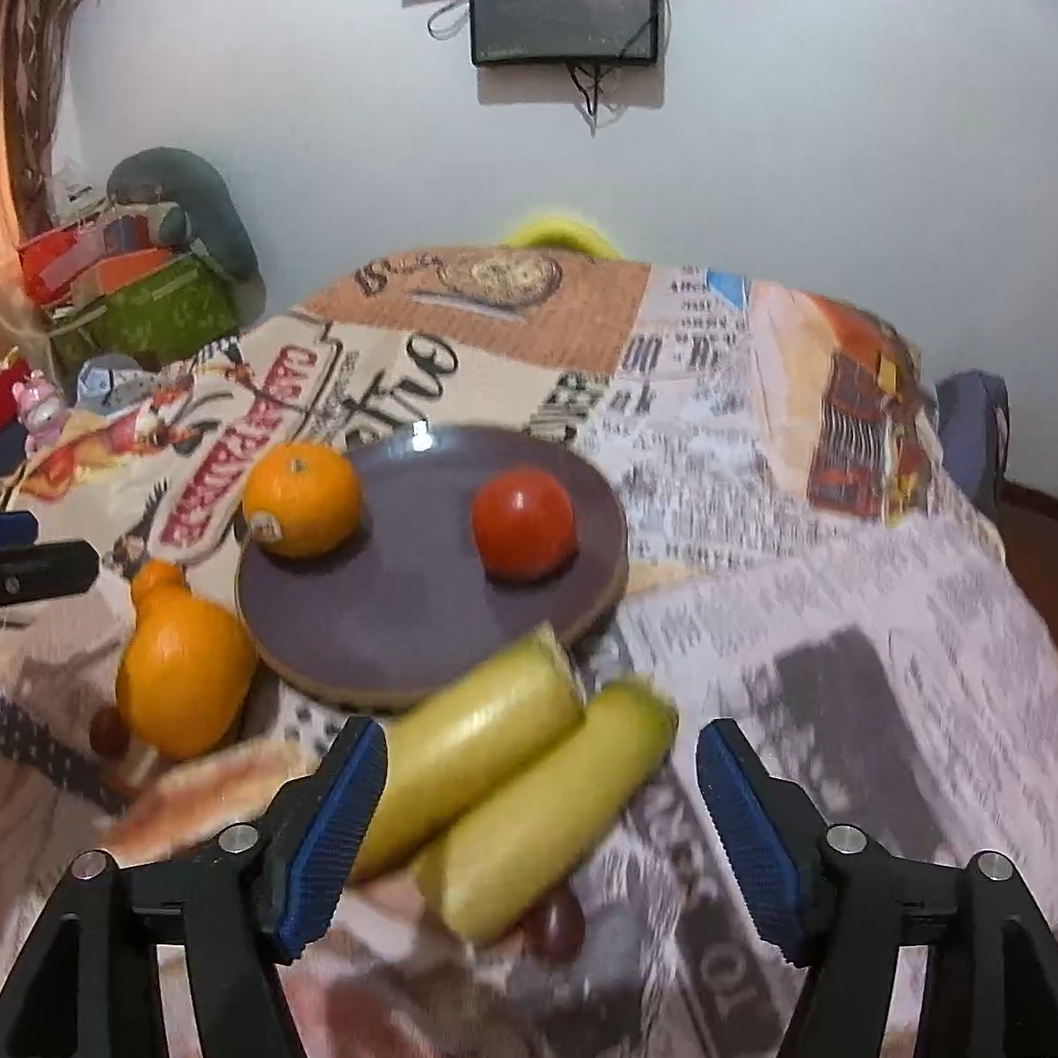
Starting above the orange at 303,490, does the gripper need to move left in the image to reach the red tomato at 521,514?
no
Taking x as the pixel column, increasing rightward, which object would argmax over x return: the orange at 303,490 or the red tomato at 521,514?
the red tomato
